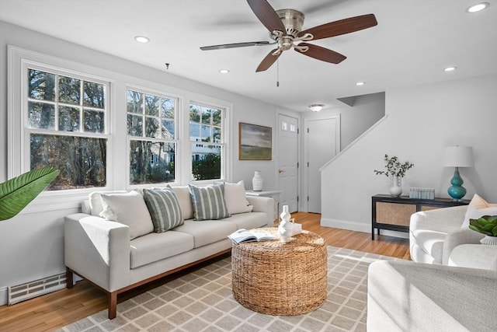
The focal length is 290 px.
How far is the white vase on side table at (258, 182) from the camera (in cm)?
488.3
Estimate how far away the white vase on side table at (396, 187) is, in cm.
427.0
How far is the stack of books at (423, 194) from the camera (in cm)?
405.1
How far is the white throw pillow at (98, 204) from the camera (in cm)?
273.0
